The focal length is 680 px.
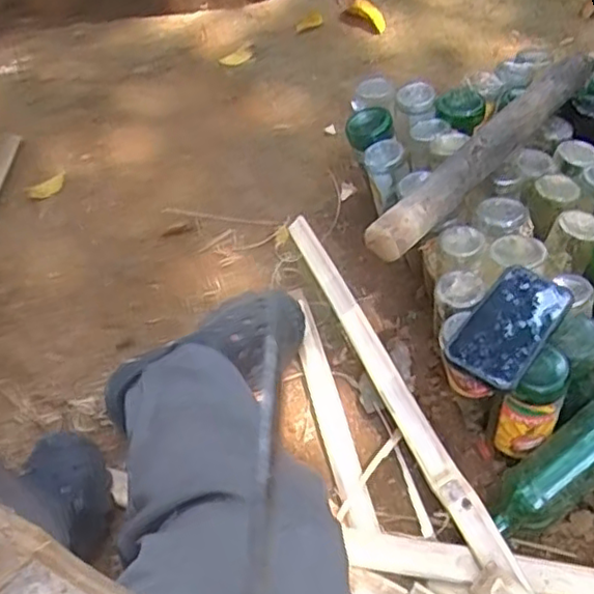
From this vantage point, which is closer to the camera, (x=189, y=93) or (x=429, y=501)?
(x=429, y=501)

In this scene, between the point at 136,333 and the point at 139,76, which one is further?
the point at 139,76

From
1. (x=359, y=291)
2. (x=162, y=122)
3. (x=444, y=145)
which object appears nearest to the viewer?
(x=444, y=145)

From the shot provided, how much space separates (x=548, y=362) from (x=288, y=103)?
0.780 m

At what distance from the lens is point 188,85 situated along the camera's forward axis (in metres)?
1.327

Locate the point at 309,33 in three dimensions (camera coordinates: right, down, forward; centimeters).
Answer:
(2.6, -55.8, 144.3)

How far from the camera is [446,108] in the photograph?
0.978 metres

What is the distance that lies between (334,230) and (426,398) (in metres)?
0.327

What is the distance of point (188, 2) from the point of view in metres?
1.804

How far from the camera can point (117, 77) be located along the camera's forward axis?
1.338 metres

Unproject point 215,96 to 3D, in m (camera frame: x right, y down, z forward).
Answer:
(-0.158, -0.385, 1.309)

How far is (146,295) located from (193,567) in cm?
66.3

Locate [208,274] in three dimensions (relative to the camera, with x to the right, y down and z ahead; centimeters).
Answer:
(-13.7, -3.5, 105.9)

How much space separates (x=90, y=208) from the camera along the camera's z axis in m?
1.154

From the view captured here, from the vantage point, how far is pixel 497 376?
704 millimetres

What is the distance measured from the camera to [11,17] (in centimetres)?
166.3

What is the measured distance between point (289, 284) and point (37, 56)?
2.619 ft

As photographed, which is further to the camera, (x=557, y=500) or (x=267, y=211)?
(x=267, y=211)

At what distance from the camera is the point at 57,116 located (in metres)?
1.254

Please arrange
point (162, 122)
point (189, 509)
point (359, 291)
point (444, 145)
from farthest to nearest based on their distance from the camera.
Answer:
point (162, 122) > point (359, 291) > point (444, 145) > point (189, 509)

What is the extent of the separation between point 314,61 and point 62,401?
0.835 m

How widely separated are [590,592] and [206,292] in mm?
636

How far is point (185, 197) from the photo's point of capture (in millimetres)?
1155
